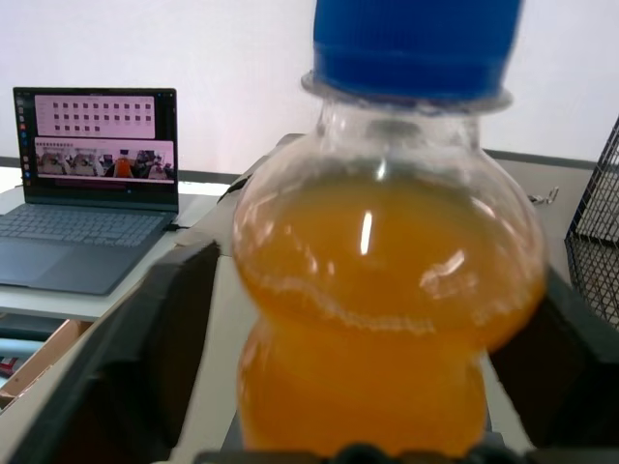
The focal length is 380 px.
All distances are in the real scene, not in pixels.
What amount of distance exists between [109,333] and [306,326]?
0.117 ft

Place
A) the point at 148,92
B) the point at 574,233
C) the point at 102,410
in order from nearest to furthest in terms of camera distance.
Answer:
1. the point at 102,410
2. the point at 574,233
3. the point at 148,92

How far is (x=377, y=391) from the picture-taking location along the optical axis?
3.01 inches

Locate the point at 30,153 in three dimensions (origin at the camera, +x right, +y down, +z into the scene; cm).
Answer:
(-53.2, -15.2, 72.3)

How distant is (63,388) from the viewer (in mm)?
60

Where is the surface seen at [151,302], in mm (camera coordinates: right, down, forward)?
(-30, 13, 73)

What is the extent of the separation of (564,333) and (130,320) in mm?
78

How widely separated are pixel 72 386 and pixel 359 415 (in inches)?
2.13

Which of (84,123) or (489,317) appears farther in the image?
(84,123)

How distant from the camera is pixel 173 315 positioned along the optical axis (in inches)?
3.01

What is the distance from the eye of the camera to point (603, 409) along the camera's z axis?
0.063 metres

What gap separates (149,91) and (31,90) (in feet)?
0.741

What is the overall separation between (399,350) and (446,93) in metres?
0.047

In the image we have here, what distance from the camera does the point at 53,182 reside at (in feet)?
2.392

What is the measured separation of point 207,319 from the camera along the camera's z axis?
0.099 metres

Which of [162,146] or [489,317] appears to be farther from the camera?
[162,146]

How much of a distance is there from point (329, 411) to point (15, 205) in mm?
857

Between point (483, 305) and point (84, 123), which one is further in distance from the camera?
point (84, 123)

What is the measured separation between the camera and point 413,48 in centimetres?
6.1

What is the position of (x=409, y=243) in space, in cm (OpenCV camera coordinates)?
(1.9, 0.2, 7.2)

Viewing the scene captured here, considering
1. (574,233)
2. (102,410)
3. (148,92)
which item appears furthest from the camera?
(148,92)

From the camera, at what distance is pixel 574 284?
14.00 inches

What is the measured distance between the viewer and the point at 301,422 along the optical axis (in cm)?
8.4
